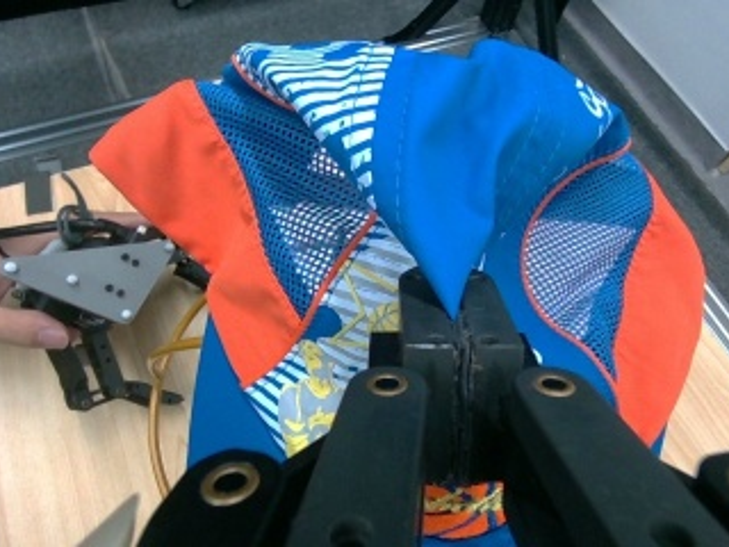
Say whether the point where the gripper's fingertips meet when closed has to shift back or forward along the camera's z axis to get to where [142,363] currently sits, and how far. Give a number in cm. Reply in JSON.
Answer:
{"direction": "forward", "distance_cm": 29.3}

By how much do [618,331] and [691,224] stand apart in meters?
1.376

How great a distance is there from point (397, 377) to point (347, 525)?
0.028 metres

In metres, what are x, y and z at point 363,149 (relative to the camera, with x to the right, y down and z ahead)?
(0.000, -0.024, 0.096)

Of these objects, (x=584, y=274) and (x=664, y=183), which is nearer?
(x=584, y=274)

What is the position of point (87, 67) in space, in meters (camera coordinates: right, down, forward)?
(-0.723, -0.541, 1.345)

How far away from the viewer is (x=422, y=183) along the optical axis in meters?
0.095

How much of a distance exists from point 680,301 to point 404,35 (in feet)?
4.946

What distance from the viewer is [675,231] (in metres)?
0.131

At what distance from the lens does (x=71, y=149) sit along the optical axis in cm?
128.1

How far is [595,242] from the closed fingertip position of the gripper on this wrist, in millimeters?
51

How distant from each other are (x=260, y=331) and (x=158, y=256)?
216mm

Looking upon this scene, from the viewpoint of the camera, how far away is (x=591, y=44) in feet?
5.049

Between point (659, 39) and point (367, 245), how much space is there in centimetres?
160.1

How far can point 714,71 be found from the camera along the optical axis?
1.224 metres

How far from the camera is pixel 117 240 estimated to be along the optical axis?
324 mm

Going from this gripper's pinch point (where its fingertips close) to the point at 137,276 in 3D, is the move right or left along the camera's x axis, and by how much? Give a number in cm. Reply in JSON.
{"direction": "left", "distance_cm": 15.5}

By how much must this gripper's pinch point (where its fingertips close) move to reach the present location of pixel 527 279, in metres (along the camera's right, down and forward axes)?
(0.026, -0.005, 0.018)

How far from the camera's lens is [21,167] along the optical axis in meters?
1.227

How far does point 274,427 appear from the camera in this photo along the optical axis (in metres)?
0.129

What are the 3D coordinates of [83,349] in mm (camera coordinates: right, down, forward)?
(-197, 54, 362)

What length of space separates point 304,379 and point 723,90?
5.023 ft

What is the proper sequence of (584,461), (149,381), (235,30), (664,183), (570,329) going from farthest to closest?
(235,30) → (664,183) → (149,381) → (570,329) → (584,461)

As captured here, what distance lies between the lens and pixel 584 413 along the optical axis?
0.206 ft

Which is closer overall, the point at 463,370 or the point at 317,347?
the point at 463,370

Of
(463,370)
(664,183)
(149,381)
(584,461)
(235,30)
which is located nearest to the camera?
(584,461)
